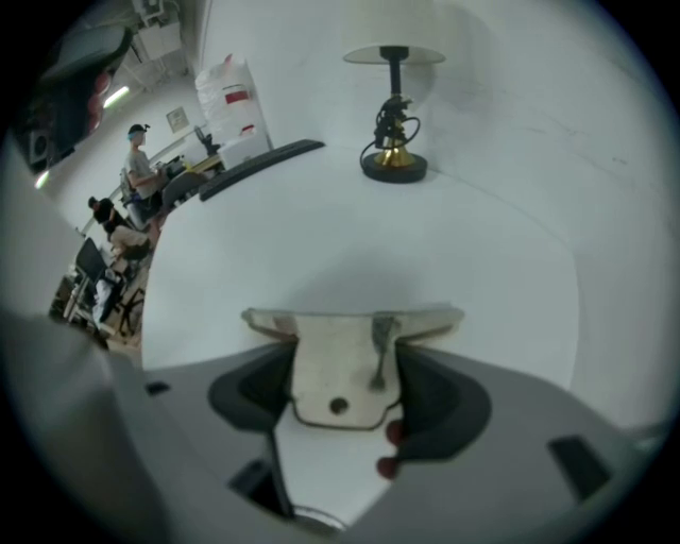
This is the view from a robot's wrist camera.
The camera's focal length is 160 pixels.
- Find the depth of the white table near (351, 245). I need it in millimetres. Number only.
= 185
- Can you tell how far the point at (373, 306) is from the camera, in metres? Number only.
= 0.138
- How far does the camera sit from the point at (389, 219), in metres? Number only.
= 0.207
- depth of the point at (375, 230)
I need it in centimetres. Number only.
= 19.7
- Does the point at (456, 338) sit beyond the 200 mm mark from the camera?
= no
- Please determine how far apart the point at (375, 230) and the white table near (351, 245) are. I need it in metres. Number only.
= 0.040
